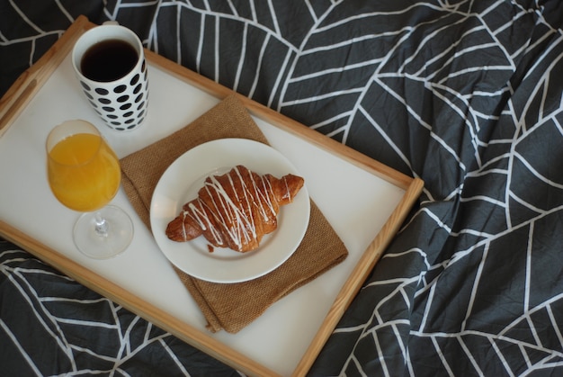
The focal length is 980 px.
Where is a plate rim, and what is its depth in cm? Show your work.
Location: (192, 181)
Opposite edges: (149, 213), (309, 197)
Apparent size = √((309 - 149)² + (213 - 197)²) = 161 px
Real size ≈ 18.9 cm
Depth = focal length · real size / apparent size = 980 · 18.9 / 161 = 115.0 cm
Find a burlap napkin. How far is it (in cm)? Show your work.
Location: (245, 293)
Opposite edges: (171, 135), (281, 297)
Apparent size = √((281 - 171)² + (297 - 135)²) = 196 px
Real size ≈ 22.5 cm
Depth = focal length · real size / apparent size = 980 · 22.5 / 196 = 112.5 cm
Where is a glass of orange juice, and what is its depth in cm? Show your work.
Location: (89, 188)
Opposite edges: (66, 121), (111, 256)
Apparent size = √((111 - 66)² + (256 - 121)²) = 142 px
Real size ≈ 15.3 cm
Depth = focal length · real size / apparent size = 980 · 15.3 / 142 = 105.6 cm
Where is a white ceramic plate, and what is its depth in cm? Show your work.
Location: (188, 189)
Opposite edges: (161, 178), (296, 246)
Apparent size = √((296 - 161)² + (246 - 178)²) = 151 px
Real size ≈ 17.4 cm
Depth = focal length · real size / apparent size = 980 · 17.4 / 151 = 112.9 cm
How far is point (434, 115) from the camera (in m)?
1.206
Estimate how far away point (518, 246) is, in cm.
114.0
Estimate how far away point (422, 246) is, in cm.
113.1
